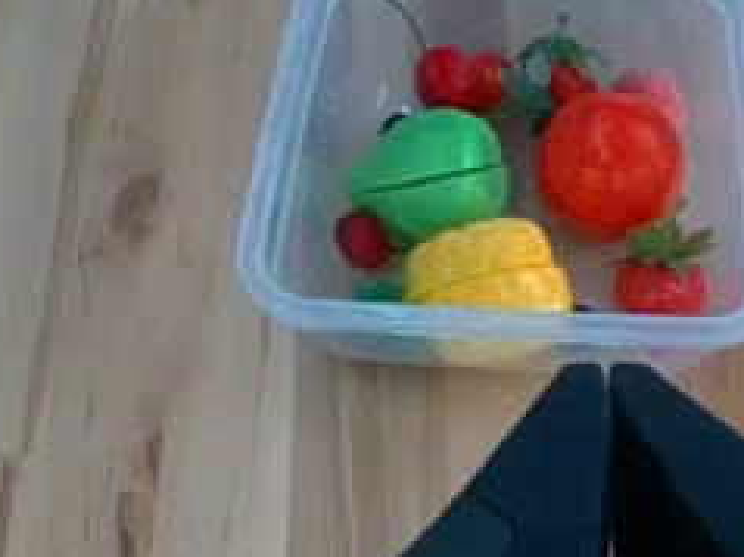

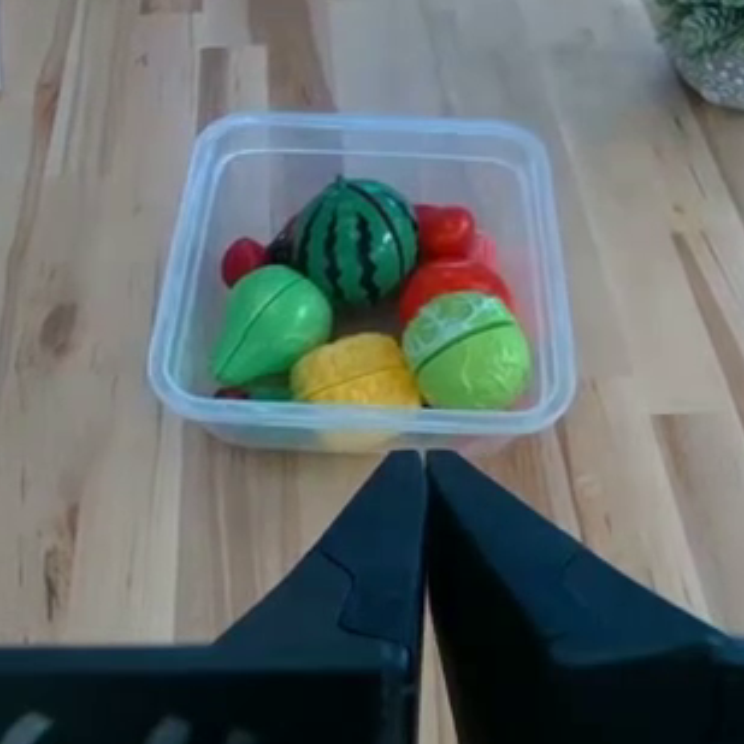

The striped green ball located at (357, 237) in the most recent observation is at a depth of 0.37 m.
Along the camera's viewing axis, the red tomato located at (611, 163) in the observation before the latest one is 0.36 m out.
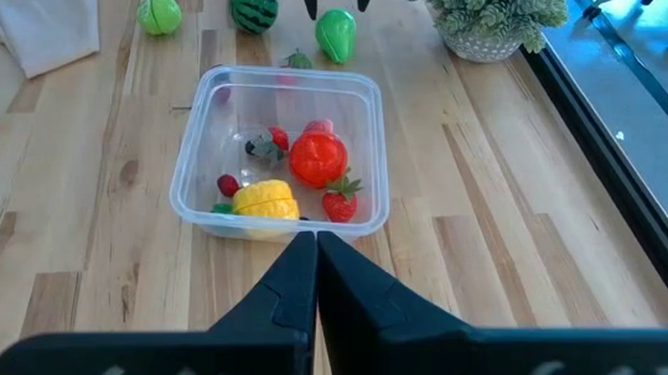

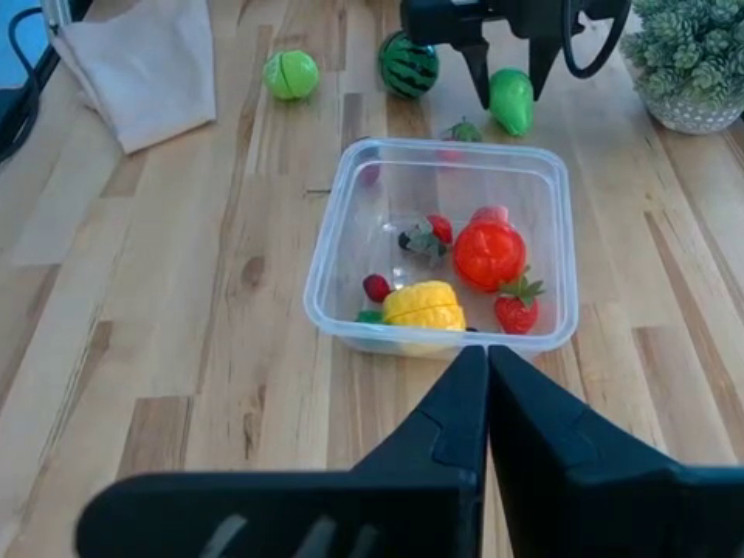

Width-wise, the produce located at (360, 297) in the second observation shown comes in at 0.06 m.
